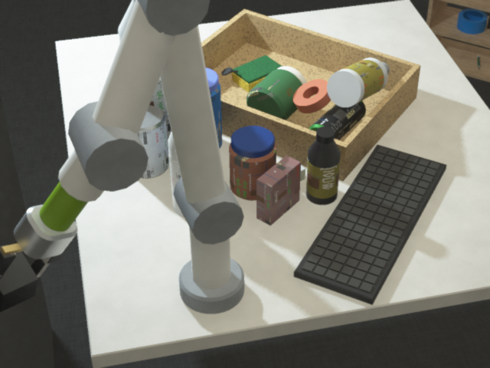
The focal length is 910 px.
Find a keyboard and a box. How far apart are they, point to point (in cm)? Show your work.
Keyboard: pixel (371, 224), depth ≈ 146.6 cm
Box: pixel (278, 190), depth ≈ 145.9 cm
Gap in the image plane ≈ 16.1 cm
Depth gap = 146.6 - 145.9 = 0.7 cm
Total distance = √(gap in the image plane² + depth gap²) = √(16.1² + 0.7²) = 16.1 cm
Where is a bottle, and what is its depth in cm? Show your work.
Position in the image: (323, 168)
Edge pixels: (307, 164), (339, 166)
Span in the image = √((339 - 307)² + (166 - 164)²) = 32 px
Physical span ≈ 5.3 cm
Distance from the camera = focal length · physical span / span in the image = 910 · 5.3 / 32 = 150.7 cm
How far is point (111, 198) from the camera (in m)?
1.547
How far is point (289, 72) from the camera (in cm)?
168.1
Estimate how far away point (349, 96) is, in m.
1.593
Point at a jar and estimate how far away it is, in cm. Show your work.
Position in the image: (249, 159)
Edge pixels: (252, 126), (252, 200)
Span in the image = 200 - 126 = 74 px
Physical span ≈ 12.5 cm
Distance from the camera = focal length · physical span / span in the image = 910 · 12.5 / 74 = 153.7 cm
